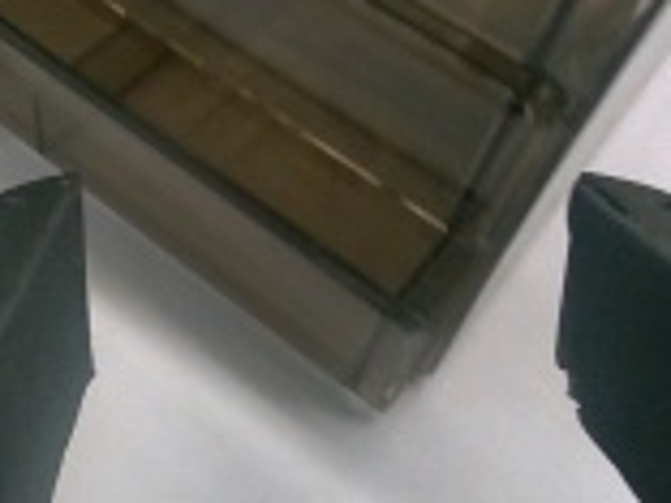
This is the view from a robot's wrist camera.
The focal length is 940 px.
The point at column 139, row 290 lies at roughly 16.7 centimetres from the camera.
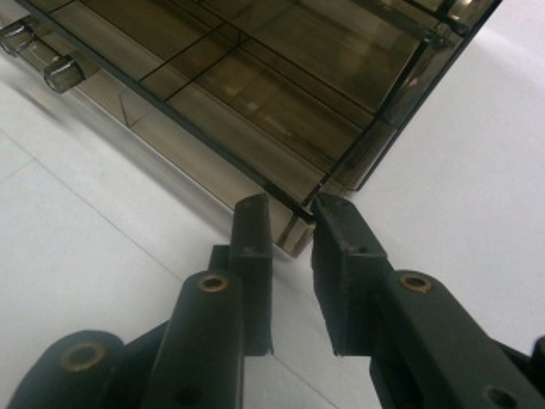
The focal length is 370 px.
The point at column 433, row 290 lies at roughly 6.7 centimetres from the camera.
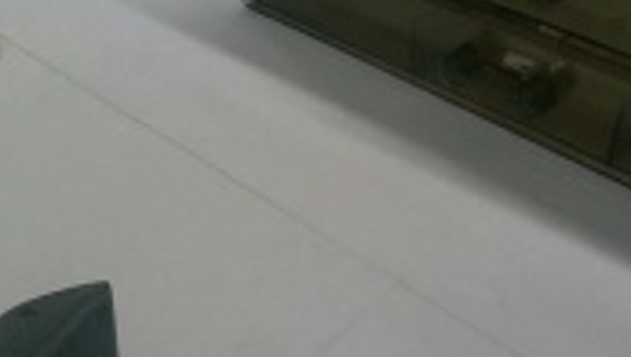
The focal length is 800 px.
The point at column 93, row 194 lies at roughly 23.3 centimetres from the camera.
